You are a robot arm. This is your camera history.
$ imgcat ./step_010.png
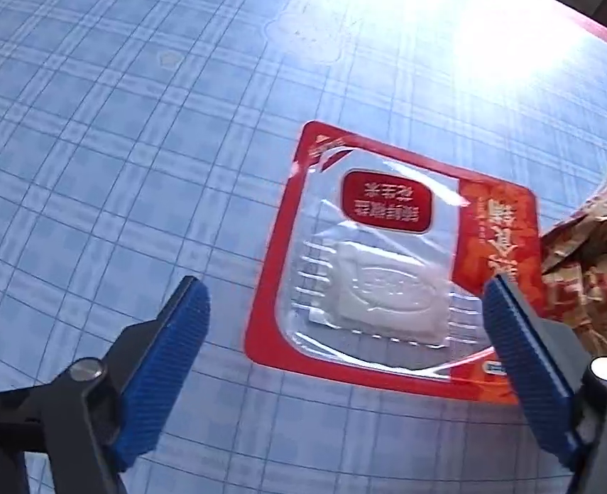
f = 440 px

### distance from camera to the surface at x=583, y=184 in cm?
30.9 cm

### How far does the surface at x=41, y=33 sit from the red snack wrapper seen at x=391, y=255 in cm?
30.4 cm

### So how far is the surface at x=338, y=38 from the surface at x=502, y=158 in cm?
16.2 cm

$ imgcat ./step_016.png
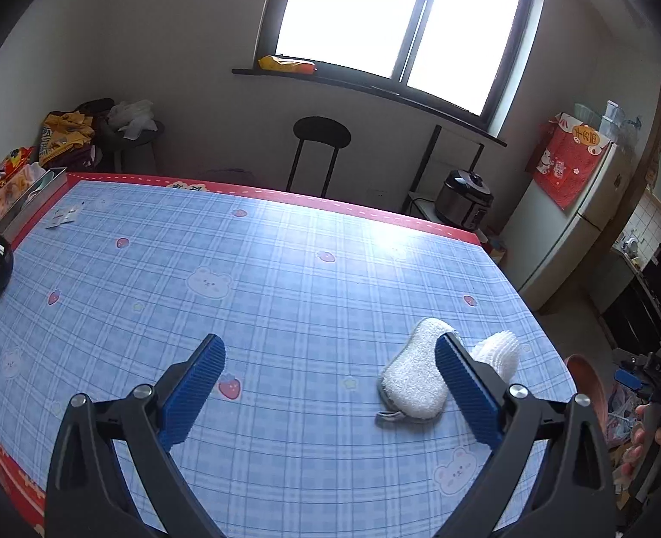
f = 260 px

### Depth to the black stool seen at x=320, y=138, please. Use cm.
99.8 cm

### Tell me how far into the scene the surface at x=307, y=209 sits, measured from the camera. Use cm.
51.1 cm

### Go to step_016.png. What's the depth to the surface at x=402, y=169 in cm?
135.0 cm

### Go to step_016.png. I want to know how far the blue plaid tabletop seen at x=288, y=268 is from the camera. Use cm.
38.9 cm

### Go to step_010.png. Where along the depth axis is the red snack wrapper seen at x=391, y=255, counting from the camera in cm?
20.0 cm

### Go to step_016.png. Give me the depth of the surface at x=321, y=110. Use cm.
105.7 cm

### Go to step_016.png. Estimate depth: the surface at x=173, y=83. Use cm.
80.5 cm

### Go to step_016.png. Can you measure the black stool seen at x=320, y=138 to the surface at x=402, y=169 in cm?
56.6 cm

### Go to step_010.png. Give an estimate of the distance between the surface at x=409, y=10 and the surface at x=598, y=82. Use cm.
24.2 cm

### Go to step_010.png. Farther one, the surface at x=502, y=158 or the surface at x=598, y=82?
The surface at x=598, y=82

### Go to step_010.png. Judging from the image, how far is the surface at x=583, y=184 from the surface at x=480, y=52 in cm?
15.6 cm

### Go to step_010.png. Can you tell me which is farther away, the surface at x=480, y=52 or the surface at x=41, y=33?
The surface at x=480, y=52

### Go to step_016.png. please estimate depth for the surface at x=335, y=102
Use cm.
103.5 cm

